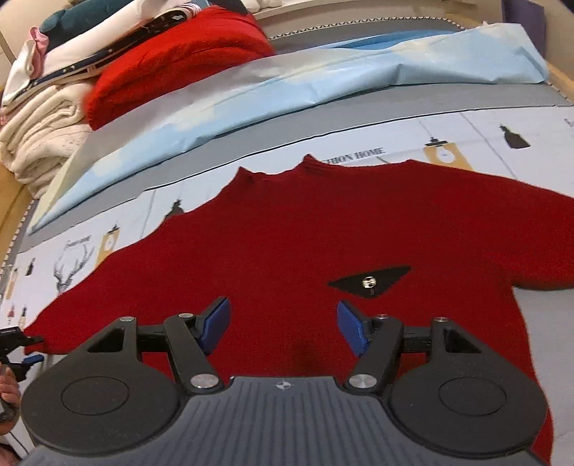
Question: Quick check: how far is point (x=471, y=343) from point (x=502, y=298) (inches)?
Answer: Roughly 8.4 in in a straight line.

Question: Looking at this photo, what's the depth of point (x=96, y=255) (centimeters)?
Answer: I'd estimate 45.7 cm.

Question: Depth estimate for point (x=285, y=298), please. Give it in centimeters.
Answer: I'd say 28.8 cm.

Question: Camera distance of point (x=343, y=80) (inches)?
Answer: Somewhere near 19.3 in.

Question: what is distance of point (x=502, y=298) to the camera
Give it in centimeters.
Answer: Looks like 20.1 cm.

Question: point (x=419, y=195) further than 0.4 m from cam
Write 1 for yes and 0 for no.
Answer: 0

